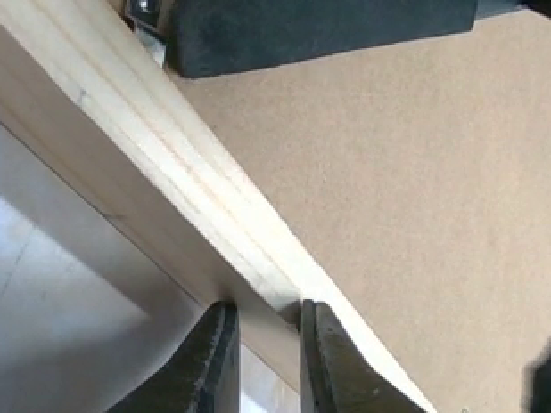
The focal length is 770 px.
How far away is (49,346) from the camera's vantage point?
12.3 centimetres

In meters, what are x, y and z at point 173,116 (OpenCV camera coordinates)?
(-0.015, -0.013, 0.115)

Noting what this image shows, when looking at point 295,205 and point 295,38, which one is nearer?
point 295,38

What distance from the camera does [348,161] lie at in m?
0.19

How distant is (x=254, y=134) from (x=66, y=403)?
0.217 feet

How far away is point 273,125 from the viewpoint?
167 millimetres

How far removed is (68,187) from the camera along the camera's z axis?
12.4cm

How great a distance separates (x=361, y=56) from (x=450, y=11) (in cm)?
4.6

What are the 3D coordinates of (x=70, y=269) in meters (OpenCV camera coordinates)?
(-0.034, 0.010, 0.126)

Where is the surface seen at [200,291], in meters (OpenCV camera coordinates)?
(-0.014, 0.016, 0.148)

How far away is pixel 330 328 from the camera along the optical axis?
129mm

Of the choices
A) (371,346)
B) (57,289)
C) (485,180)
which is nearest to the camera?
(57,289)

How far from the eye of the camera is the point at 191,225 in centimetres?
12.1

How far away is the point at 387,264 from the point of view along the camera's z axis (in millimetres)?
219

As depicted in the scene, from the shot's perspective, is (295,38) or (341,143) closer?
(295,38)

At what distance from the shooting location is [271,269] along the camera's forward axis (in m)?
0.14

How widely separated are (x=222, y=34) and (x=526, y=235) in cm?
22.3

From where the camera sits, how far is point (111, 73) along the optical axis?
0.10 metres

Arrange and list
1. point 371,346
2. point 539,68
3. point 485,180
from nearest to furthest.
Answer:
point 371,346
point 485,180
point 539,68

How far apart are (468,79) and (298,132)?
0.10 metres

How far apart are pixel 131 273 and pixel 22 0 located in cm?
5.8

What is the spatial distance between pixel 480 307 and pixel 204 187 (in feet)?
0.61

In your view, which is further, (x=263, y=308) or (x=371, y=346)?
(x=371, y=346)
